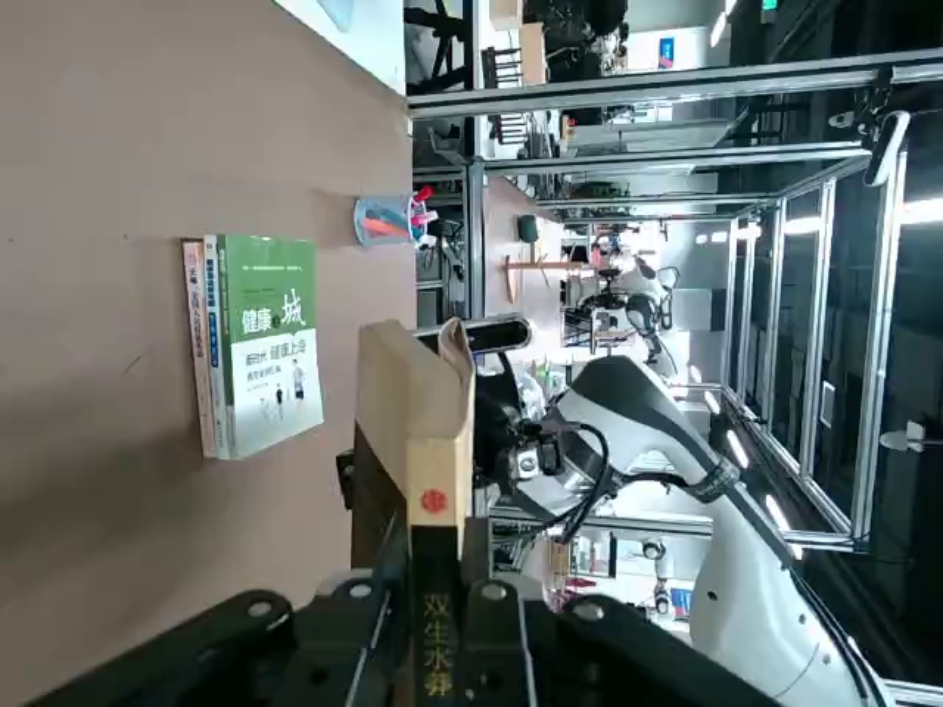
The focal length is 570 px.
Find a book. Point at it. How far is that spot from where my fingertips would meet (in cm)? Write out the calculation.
Where the fingertips would meet: pixel (444, 547), depth ≈ 15.6 cm
Book: pixel (192, 246), depth ≈ 57.8 cm
Forward = object depth - fingertip depth = 57.8 - 15.6 = 42.2 cm
Right of the fingertips ≈ -27.8 cm
Down from the fingertips ≈ -16.8 cm
Total distance = √(forward² + right² + down²) = √(42.2² + (-27.8)² + (-16.8)²) = 53.3 cm
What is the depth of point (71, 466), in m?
0.465
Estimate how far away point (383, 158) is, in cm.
105.8
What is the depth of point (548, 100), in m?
1.094
